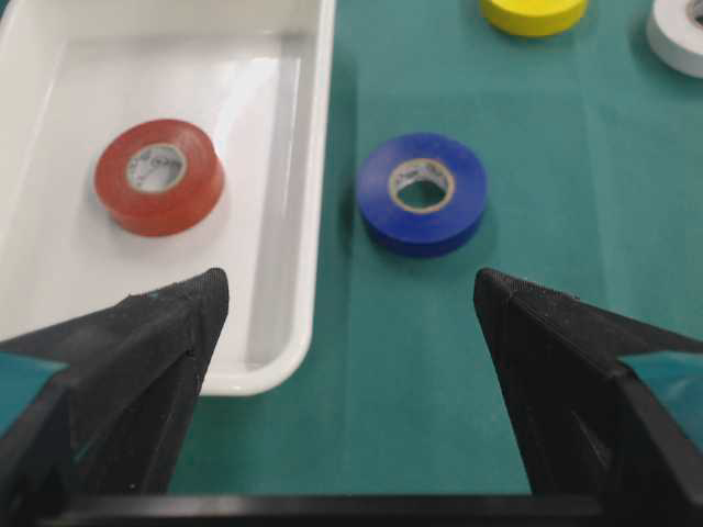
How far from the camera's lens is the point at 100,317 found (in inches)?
4.89

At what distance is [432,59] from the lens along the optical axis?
1.537 feet

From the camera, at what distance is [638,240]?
391mm

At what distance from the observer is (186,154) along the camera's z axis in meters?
0.419

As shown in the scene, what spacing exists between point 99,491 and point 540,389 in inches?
3.22

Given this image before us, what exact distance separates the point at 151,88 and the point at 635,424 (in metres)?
0.447

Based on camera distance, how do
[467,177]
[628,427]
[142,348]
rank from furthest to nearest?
1. [467,177]
2. [142,348]
3. [628,427]

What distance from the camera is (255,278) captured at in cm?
40.2

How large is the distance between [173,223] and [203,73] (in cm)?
12.9

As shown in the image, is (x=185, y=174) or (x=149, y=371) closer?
(x=149, y=371)

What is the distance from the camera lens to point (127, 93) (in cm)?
47.9

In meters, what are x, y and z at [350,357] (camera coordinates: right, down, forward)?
(0.005, 0.053, 0.374)

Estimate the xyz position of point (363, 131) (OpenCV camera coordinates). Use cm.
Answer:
(1.4, -8.1, 44.5)

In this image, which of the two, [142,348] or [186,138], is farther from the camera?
[186,138]

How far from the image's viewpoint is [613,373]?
0.096 meters

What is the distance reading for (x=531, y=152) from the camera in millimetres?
426

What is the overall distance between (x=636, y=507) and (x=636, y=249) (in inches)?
12.91

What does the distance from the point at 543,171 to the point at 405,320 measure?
0.127 m

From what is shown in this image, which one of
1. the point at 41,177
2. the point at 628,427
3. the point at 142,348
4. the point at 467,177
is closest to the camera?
the point at 628,427

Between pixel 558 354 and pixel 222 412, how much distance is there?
0.916 ft

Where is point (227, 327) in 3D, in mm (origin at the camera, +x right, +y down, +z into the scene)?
(-63, 39, 389)

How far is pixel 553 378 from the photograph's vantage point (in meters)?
0.116

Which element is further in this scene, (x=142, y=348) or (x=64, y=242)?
(x=64, y=242)
